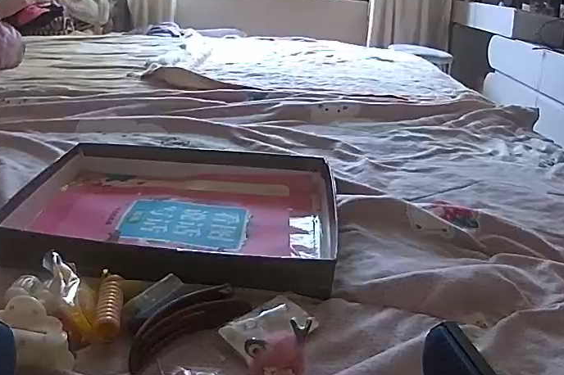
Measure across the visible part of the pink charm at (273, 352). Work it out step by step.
Actual span ~ 3.6 cm
Opposite edges: (245, 348), (305, 358)
Span in pixels = sqrt((305 - 245)**2 + (358 - 348)**2) = 61 px
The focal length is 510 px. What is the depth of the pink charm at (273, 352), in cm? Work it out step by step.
Distance = focal length * actual span / span in pixels = 510 * 3.6 / 61 = 30.1 cm
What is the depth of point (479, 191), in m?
0.56
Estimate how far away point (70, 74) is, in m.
1.25
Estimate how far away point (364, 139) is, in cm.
74.6
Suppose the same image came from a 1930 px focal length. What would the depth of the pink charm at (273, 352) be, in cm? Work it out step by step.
Distance = focal length * actual span / span in pixels = 1930 * 3.6 / 61 = 113.9 cm
